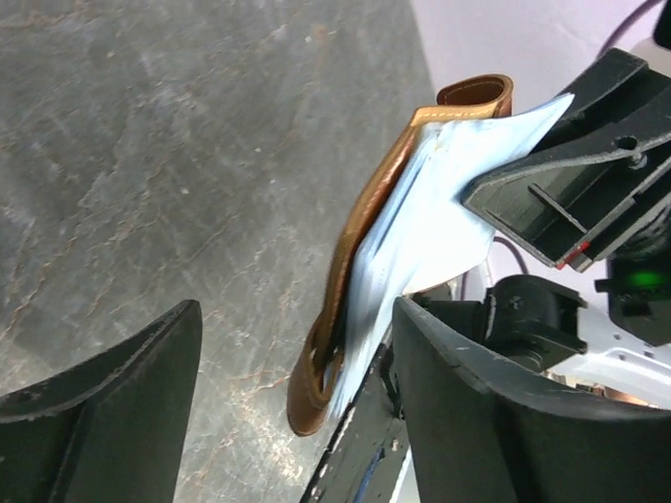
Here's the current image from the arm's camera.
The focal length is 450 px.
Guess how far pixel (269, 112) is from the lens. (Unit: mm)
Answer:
313 millimetres
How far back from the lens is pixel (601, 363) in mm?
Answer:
412 millimetres
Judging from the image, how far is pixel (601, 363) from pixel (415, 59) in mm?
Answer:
396 millimetres
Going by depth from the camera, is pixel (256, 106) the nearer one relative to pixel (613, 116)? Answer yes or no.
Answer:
no
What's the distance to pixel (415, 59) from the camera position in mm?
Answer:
572 millimetres
